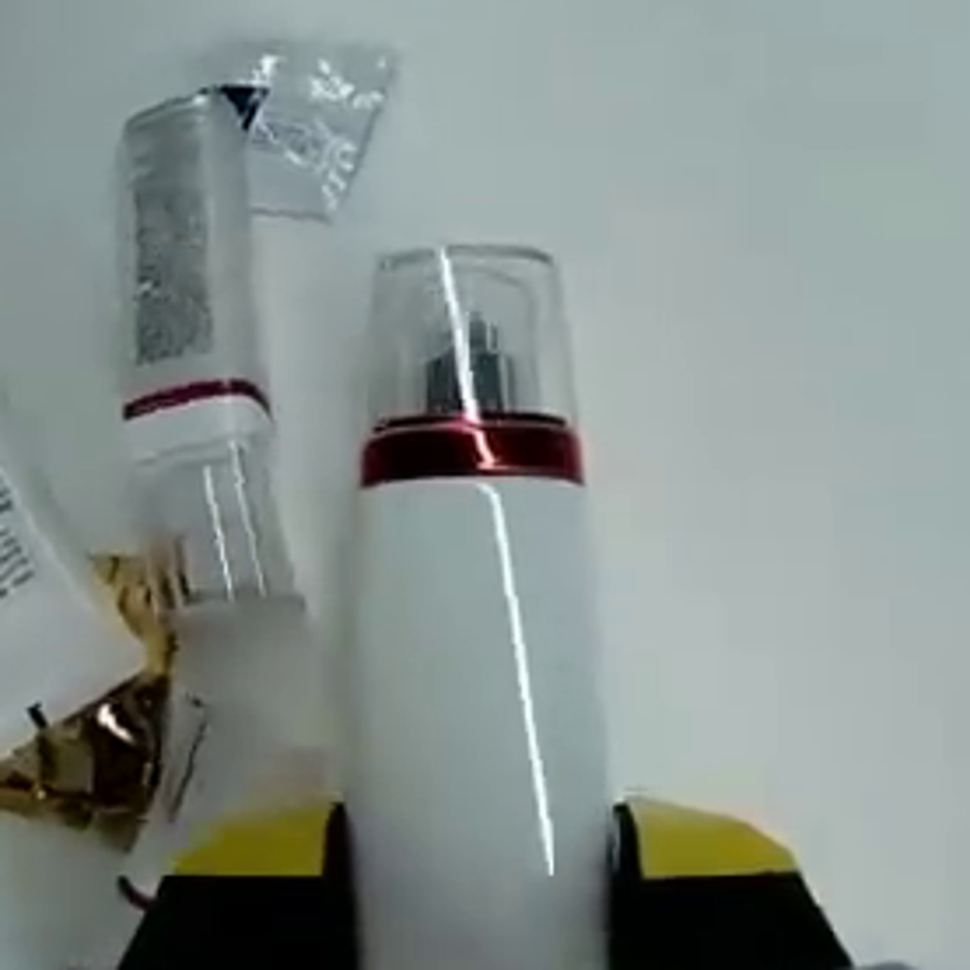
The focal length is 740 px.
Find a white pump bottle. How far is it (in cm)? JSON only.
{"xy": [477, 800], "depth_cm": 9.0}
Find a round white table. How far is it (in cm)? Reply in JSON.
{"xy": [880, 239], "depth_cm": 18.2}
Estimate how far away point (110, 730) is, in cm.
13.4
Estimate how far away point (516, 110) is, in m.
0.18
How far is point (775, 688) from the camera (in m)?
0.15
